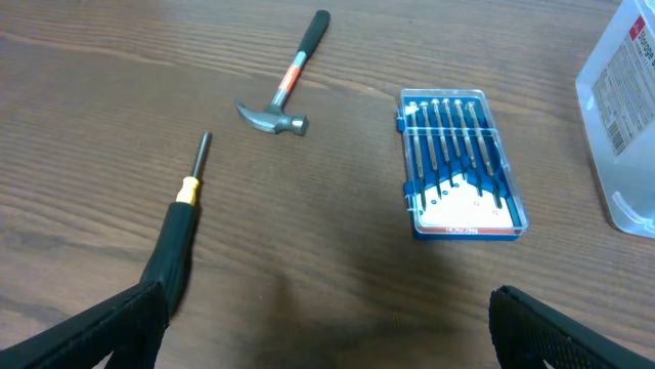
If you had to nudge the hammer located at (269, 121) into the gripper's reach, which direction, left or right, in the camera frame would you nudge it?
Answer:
right
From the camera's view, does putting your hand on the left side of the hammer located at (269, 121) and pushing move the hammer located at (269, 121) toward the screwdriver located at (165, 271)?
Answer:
no
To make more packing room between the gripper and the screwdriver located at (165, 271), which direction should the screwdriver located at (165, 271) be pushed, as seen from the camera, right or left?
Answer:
left
